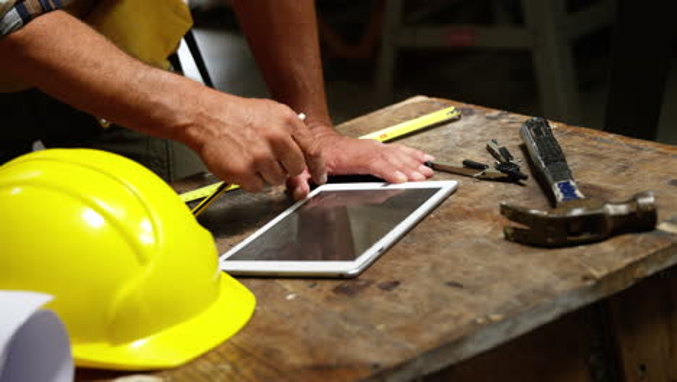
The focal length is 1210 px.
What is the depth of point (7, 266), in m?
1.13
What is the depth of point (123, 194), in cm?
116.5
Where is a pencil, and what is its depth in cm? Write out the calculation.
Position in the image: (219, 190)
Endpoints: (193, 213), (304, 115)
Apparent size = sqrt((304 - 193)^2 + (213 - 115)^2) = 148 px
Physical size: about 17.5 cm
Distance = focal length * physical size / apparent size = 1210 * 17.5 / 148 = 143.1 cm
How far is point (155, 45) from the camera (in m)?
1.72
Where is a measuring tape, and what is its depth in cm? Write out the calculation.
Position in the image: (376, 135)
Endpoints: (182, 198), (457, 112)
Apparent size = sqrt((457 - 182)^2 + (198 - 112)^2) = 288 px
Physical size: about 39.0 cm
Distance = focal length * physical size / apparent size = 1210 * 39.0 / 288 = 163.9 cm
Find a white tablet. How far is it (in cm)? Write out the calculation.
Position in the image: (336, 230)
Endpoints: (223, 268), (454, 187)
Apparent size = sqrt((454 - 223)^2 + (268 - 187)^2) = 245 px
Physical size: about 26.8 cm
Distance = focal length * physical size / apparent size = 1210 * 26.8 / 245 = 132.4 cm
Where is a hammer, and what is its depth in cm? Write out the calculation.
Position in the image: (570, 201)
Endpoints: (520, 135), (651, 229)
Apparent size = sqrt((651 - 520)^2 + (229 - 135)^2) = 161 px
Physical size: about 16.2 cm
Distance = focal length * physical size / apparent size = 1210 * 16.2 / 161 = 121.8 cm
